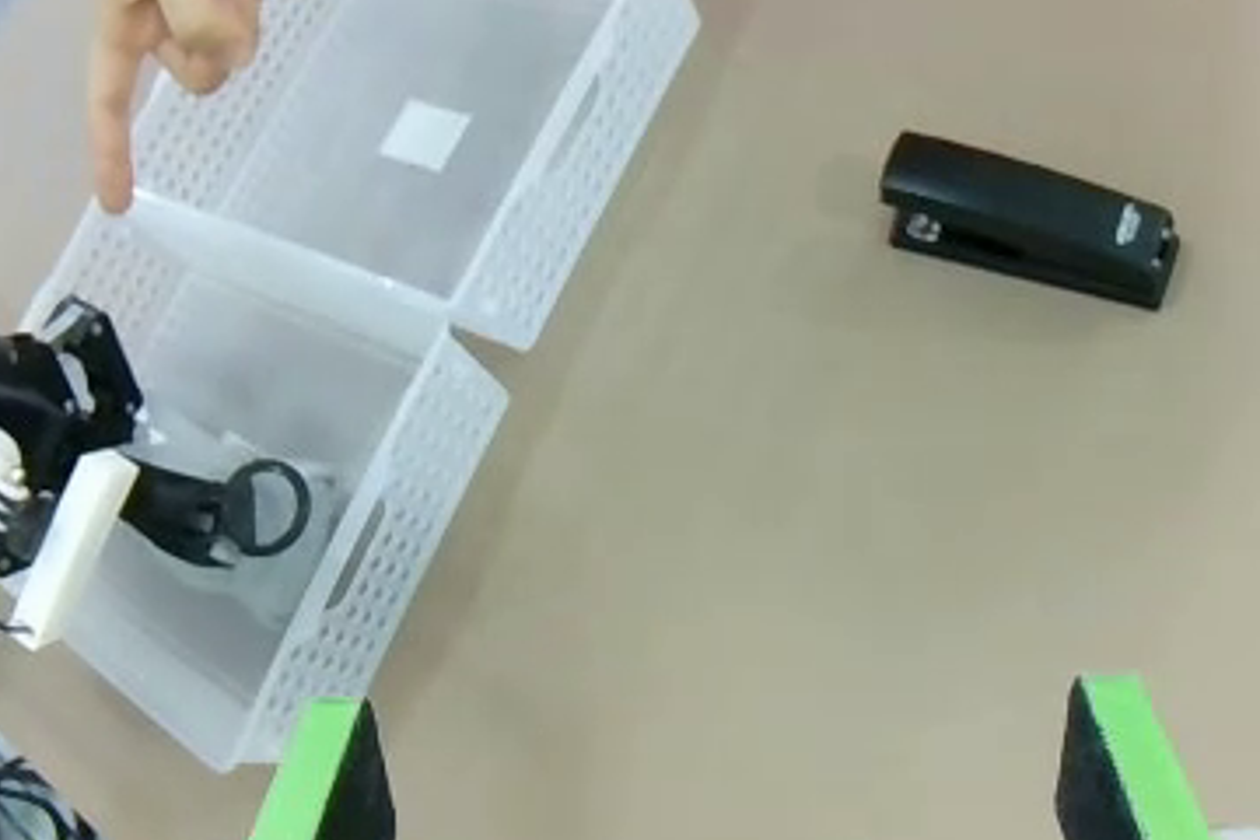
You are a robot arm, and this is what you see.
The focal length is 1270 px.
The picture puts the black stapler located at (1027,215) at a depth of 0.467 meters.
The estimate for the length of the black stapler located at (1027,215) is 0.117 meters.
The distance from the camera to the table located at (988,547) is 0.471 meters.
